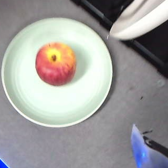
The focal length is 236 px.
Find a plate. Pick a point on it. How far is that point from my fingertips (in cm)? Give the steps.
Where the fingertips would meet: pixel (54, 137), depth ≈ 13.4 cm
Plate: pixel (87, 93), depth ≈ 43.3 cm
Ahead = object depth - fingertip depth = 43.3 - 13.4 = 29.9 cm
Right of the fingertips ≈ 6.0 cm
Down from the fingertips ≈ -2.3 cm
Straight-line distance = √(ahead² + right² + down²) = √(29.9² + 6.0² + (-2.3)²) = 30.6 cm
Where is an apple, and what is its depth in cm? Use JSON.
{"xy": [55, 62], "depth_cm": 38.1}
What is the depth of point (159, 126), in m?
0.422
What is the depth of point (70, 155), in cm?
42.2
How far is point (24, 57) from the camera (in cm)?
44.7
